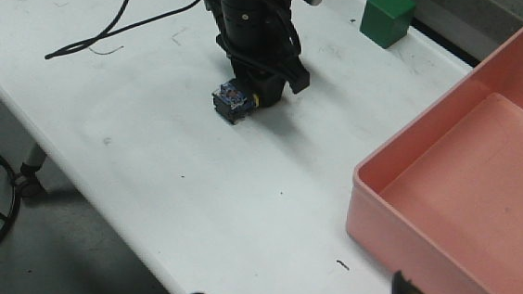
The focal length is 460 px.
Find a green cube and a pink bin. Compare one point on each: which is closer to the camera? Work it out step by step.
Green cube: at (388, 14), depth ≈ 58.1 cm
Pink bin: at (473, 201), depth ≈ 50.2 cm
Comparison: 50.2 < 58.1
Answer: pink bin
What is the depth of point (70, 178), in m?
0.481
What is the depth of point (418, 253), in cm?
38.7
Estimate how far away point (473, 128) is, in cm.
55.7
